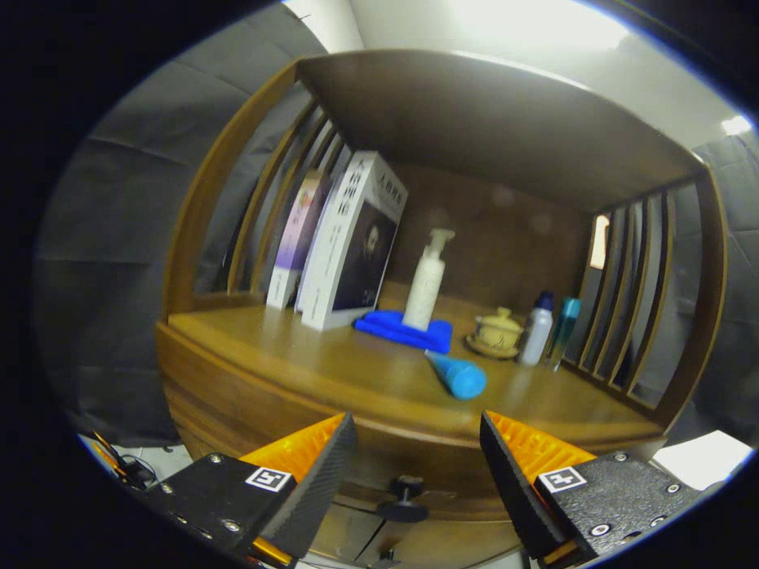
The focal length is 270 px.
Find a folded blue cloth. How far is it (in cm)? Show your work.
Position in the image: (402, 330)
Edges: (360, 318), (449, 339)
Apparent size = sqrt((449 - 360)^2 + (339 - 318)^2) = 91 px
Real size ≈ 13.1 cm
Distance from the camera = focal length * real size / apparent size = 270 * 13.1 / 91 = 38.9 cm
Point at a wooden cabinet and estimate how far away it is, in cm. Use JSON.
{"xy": [247, 383], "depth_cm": 16.2}
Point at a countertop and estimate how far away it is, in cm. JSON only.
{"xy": [296, 359], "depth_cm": 21.4}
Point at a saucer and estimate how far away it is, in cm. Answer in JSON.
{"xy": [492, 351], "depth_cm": 38.6}
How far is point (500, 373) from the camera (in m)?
0.323
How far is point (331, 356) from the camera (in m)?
0.245
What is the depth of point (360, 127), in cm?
35.4
